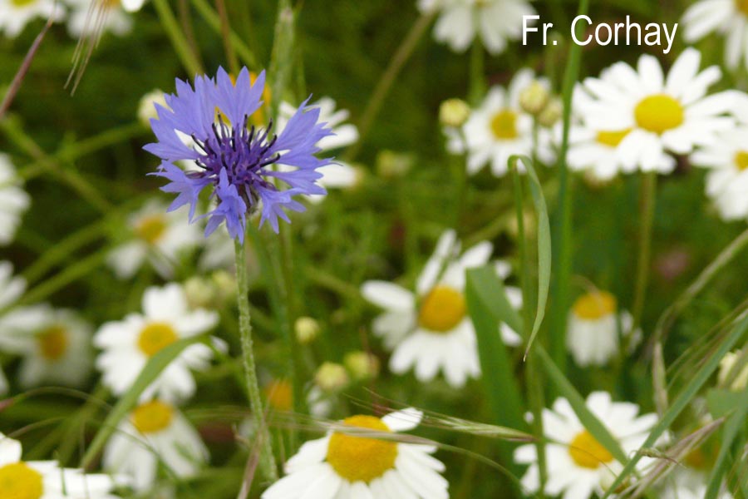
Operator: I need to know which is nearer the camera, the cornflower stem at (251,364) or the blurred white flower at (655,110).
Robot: cornflower stem
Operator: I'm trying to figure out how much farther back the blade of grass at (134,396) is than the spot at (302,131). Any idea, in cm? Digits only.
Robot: 5.0
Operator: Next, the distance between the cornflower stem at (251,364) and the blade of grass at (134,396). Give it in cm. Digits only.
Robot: 4.1
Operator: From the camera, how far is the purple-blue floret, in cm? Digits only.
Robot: 27.6
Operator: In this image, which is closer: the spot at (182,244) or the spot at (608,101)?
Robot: spot at (608,101)
